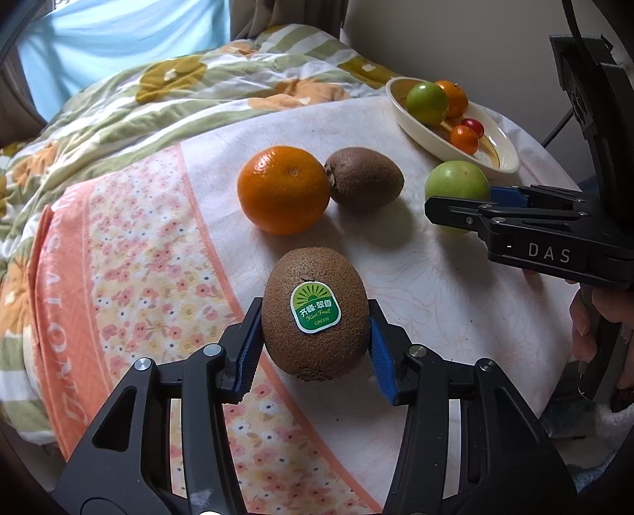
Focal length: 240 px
more distant of the orange @ 282,183 / the kiwi @ 324,355: The orange
the kiwi @ 324,355 width across: 45 mm
the orange @ 282,183 est. width: 53 mm
